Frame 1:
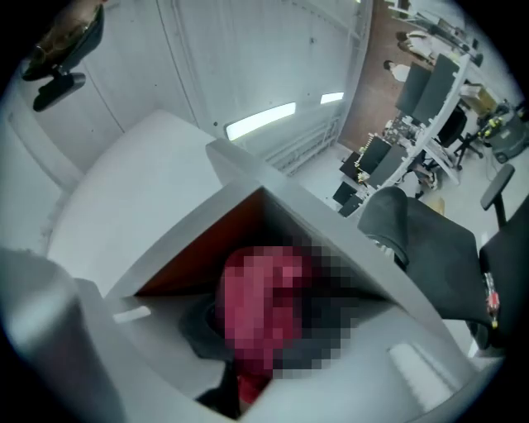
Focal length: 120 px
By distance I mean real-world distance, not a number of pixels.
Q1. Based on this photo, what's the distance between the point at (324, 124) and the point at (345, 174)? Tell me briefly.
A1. Around 1.73 m, point to point.

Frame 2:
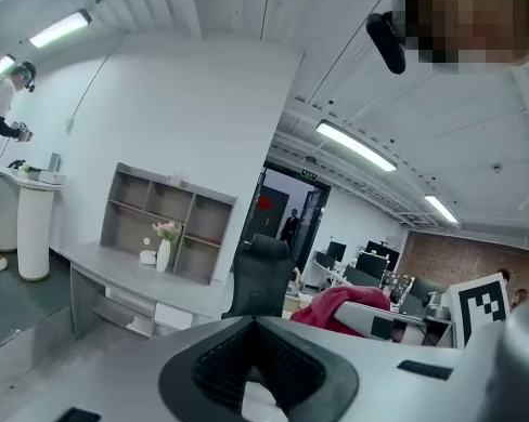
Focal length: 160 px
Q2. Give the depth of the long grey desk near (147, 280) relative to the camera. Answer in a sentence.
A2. The camera is 0.74 m from the long grey desk near (147, 280).

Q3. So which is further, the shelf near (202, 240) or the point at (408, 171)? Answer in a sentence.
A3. That's the point at (408, 171).

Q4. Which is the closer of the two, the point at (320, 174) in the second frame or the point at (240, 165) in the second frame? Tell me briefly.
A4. Closer: the point at (240, 165) in the second frame

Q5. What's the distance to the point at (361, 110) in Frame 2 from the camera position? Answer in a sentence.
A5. It's 1.57 m away.

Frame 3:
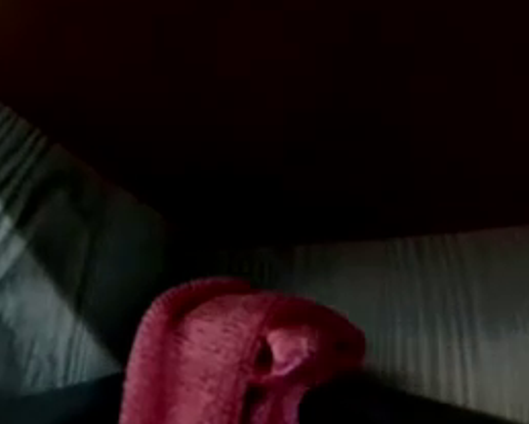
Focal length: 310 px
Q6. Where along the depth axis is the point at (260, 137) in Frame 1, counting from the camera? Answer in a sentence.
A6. The point at (260, 137) in Frame 1 sits about 2.16 m away.

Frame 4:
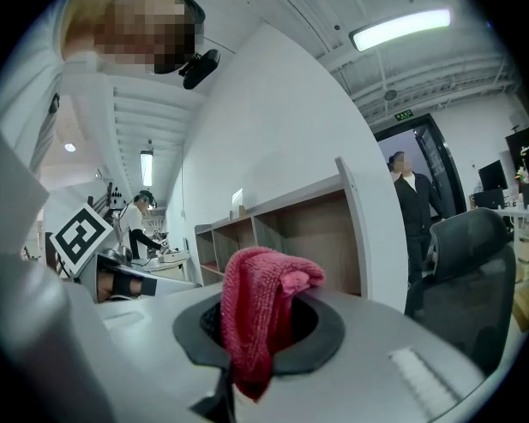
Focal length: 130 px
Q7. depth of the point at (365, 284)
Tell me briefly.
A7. About 0.18 m from the camera.

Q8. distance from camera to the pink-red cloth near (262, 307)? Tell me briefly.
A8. Estimated at 0.07 m.

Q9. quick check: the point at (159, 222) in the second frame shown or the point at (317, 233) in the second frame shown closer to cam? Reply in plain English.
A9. The point at (159, 222) in the second frame shown, I think.

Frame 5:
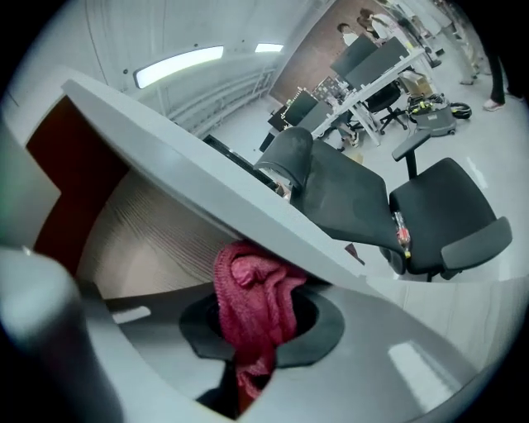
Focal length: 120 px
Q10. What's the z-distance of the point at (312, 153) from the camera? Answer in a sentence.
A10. It's about 0.49 m away.

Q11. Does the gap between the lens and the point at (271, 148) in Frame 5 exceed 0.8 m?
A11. No

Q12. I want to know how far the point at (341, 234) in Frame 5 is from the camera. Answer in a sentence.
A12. It's roughly 0.33 m from the lens.

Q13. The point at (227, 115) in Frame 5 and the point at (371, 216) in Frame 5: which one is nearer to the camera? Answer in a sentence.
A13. It's the point at (371, 216) in Frame 5.

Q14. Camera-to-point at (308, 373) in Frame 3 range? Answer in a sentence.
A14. I'd estimate 0.08 m.

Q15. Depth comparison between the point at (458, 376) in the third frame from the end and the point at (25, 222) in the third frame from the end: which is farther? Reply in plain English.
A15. The point at (458, 376) in the third frame from the end.

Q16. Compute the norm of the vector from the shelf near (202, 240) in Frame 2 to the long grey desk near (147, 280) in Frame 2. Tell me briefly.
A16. Straight line: 0.40 m.

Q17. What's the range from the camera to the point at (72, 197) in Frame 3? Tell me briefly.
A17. About 0.08 m from the camera.

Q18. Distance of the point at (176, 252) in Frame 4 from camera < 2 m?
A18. Yes

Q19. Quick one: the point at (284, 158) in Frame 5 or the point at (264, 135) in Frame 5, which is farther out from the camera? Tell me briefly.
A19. The point at (264, 135) in Frame 5.

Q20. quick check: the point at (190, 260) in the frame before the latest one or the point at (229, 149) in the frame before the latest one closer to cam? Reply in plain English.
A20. The point at (229, 149) in the frame before the latest one, it seems.

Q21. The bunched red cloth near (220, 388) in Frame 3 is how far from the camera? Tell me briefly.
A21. 0.07 m.

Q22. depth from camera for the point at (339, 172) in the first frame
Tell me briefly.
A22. Close to 3.66 m.

